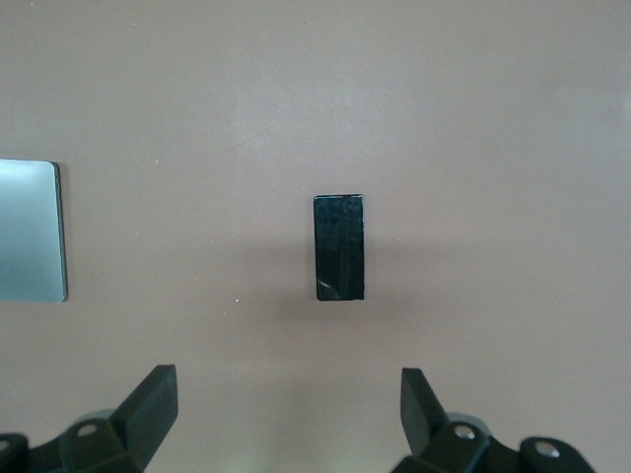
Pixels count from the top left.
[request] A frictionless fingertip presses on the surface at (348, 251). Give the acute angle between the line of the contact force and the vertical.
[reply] 1 deg
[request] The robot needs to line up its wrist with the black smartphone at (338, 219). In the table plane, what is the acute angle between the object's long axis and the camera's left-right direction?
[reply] 89 deg
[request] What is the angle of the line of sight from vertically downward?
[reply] 10 deg
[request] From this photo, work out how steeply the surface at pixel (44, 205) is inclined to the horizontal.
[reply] 2 deg
